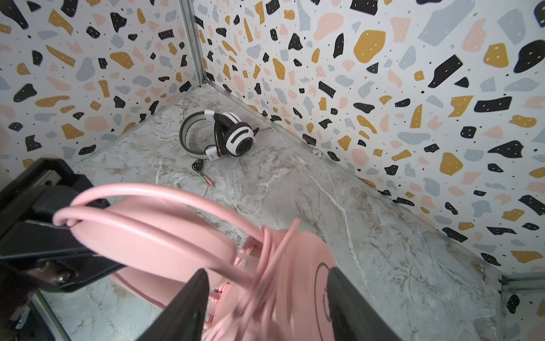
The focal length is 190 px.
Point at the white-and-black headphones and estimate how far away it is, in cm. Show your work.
Pixel: (233, 133)
Edges: (179, 131), (254, 139)
Size in the image = sqrt((254 - 179)^2 + (139 - 131)^2) = 75 px
Physical size: about 23.8 cm
Distance from the camera = focal length * physical size / size in the image = 190 * 23.8 / 75 = 60.3 cm
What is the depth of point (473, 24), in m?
0.307
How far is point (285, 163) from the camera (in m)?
0.632
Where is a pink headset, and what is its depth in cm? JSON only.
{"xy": [267, 300], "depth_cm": 9.6}
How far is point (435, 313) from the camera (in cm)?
45.5
